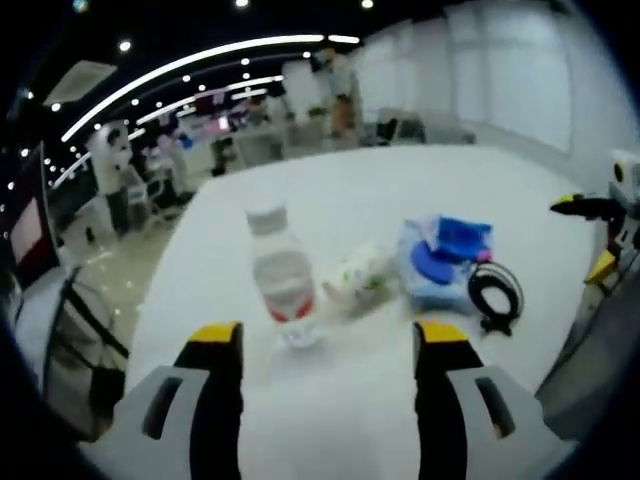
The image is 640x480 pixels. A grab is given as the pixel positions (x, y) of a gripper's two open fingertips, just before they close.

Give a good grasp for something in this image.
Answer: [[237, 254], [308, 230]]

